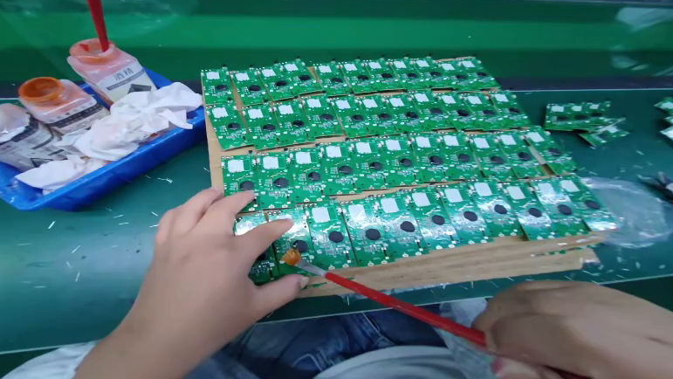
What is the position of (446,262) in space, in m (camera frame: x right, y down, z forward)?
(0.093, 0.083, 0.277)

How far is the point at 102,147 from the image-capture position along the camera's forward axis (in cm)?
21.4

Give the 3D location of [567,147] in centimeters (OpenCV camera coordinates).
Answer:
(33.5, -8.7, 47.2)

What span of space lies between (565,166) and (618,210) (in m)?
0.15

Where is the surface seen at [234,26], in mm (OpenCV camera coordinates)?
(-304, -655, 723)

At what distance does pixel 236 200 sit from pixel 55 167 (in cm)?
20.6

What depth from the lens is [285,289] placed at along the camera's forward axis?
0.20 meters

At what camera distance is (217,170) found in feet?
0.77

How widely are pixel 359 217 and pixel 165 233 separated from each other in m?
0.15

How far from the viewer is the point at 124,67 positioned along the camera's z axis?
0.705ft

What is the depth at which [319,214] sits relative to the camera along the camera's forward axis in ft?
0.79

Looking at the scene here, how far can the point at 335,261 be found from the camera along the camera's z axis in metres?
0.23

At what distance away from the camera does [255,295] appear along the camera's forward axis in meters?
0.18

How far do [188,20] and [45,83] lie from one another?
66.2cm

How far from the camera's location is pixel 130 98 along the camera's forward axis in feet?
0.75

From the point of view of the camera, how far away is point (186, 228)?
0.567ft
